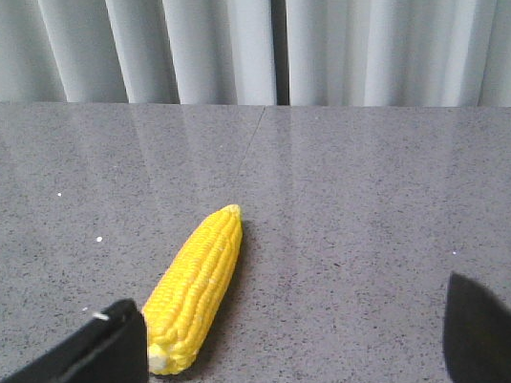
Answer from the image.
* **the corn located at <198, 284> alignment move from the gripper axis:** left: 2.7 inches and down: 4.0 inches
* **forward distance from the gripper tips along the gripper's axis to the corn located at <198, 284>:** 7.7 inches
